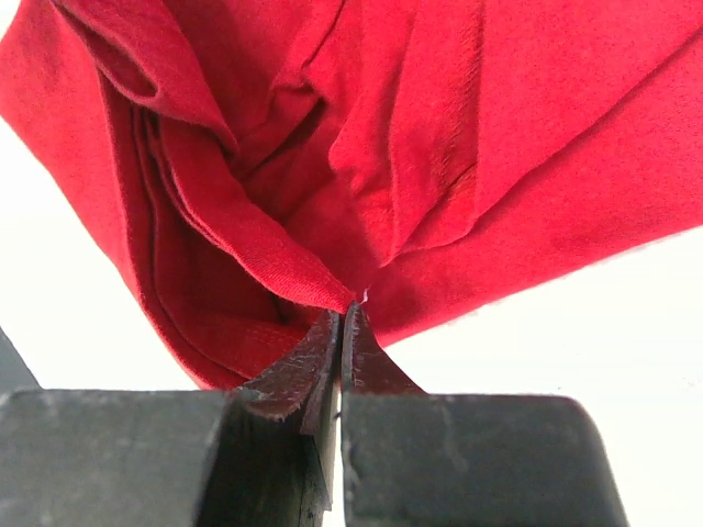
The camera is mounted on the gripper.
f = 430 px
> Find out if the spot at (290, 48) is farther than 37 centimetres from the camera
No.
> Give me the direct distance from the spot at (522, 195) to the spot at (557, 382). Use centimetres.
8.8 centimetres.
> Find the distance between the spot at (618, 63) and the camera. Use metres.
0.130 metres.
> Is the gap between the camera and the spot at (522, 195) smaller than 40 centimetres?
Yes.
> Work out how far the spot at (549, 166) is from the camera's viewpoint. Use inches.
6.1 inches.
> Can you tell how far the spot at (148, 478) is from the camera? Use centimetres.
3.0 centimetres.
